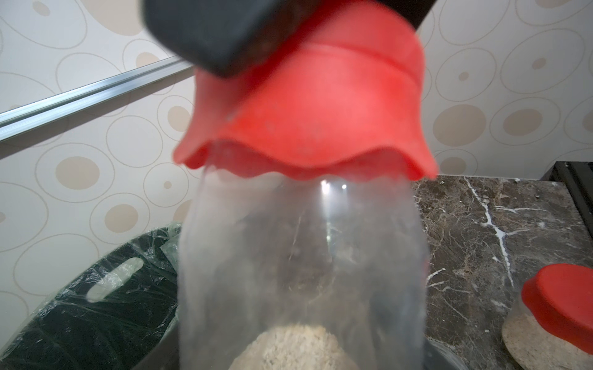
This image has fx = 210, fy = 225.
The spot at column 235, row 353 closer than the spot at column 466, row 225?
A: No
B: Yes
B
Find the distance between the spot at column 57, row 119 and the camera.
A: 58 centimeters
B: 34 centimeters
B
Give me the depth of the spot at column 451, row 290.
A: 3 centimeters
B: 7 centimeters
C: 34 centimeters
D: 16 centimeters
C
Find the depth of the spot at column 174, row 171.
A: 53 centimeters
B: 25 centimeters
A
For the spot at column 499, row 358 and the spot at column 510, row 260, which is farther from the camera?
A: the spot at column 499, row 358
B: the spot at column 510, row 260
B
